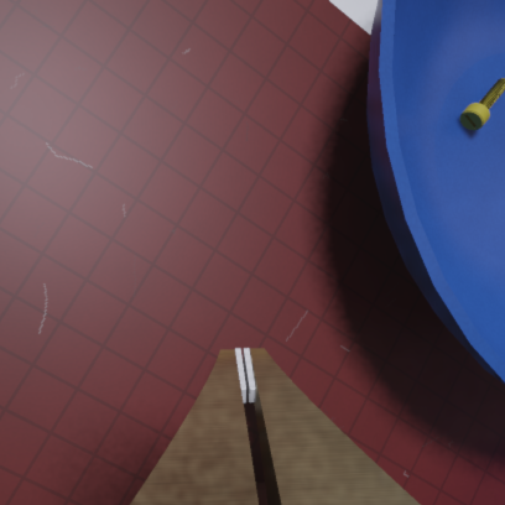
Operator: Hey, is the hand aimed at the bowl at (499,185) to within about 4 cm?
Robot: no
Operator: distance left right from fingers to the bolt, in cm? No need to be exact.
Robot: right 8
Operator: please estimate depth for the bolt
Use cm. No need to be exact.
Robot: 14
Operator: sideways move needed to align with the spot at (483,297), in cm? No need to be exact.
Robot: right 8
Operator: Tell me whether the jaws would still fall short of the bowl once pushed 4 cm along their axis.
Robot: yes
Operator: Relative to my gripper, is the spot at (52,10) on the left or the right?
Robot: left
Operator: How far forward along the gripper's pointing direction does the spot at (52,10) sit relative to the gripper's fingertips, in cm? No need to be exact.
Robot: 5
